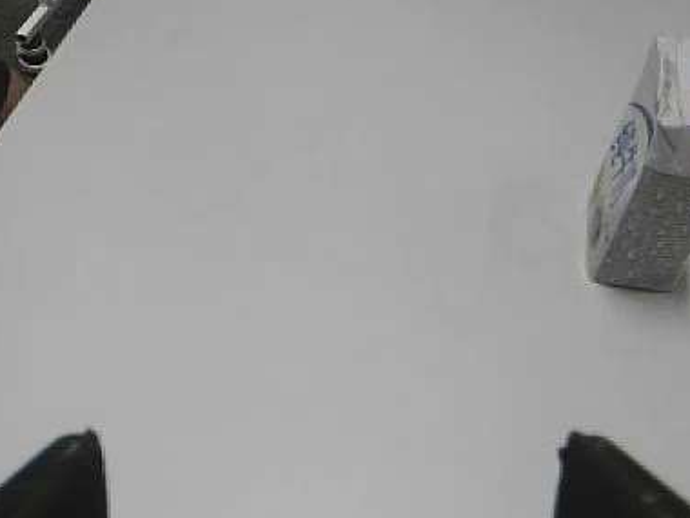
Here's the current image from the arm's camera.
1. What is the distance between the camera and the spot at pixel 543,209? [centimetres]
48.0 centimeters
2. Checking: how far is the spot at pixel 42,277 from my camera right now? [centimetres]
43.2 centimeters
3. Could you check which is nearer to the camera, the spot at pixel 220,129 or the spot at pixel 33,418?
the spot at pixel 33,418
